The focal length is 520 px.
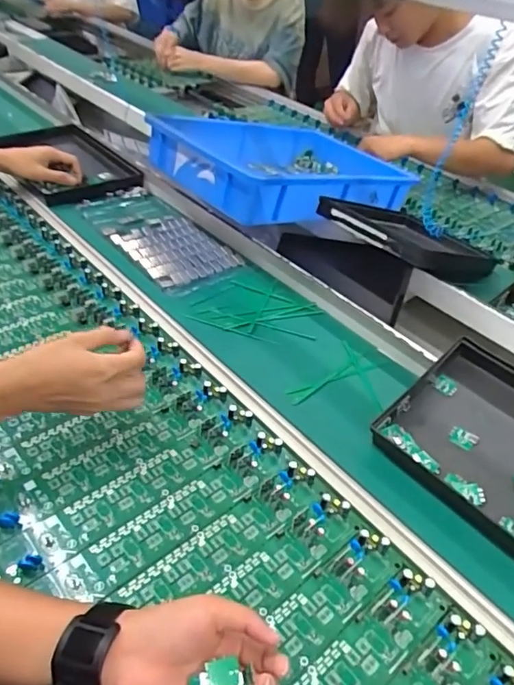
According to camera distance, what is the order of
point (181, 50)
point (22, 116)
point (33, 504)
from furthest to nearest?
point (181, 50), point (22, 116), point (33, 504)

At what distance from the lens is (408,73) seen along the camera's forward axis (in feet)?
4.166

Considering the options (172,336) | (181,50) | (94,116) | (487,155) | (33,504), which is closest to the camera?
(33,504)

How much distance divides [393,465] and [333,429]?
75 millimetres

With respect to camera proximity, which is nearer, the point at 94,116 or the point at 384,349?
the point at 384,349

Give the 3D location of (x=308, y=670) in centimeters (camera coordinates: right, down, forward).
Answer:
(4.0, 25.5, 40.7)

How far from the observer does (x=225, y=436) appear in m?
0.573

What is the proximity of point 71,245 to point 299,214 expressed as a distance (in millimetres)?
367

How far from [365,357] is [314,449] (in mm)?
181

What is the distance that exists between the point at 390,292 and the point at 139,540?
52.5cm

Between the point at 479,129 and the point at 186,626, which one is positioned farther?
the point at 479,129

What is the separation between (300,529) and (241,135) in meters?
0.873

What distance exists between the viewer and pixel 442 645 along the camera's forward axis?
428 mm

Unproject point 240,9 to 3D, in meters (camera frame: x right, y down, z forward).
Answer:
(-0.061, -1.212, 1.900)

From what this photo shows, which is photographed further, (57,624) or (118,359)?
(118,359)

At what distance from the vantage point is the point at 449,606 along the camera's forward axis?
456 mm

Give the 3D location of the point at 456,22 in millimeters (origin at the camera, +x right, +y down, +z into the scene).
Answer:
(429, -690, 1126)

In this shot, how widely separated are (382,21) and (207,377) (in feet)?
3.260

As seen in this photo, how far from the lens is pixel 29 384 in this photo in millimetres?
480

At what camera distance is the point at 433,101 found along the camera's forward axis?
1.256 metres

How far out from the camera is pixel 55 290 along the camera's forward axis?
74.3 centimetres

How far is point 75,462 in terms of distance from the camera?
533mm

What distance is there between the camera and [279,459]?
0.552 meters
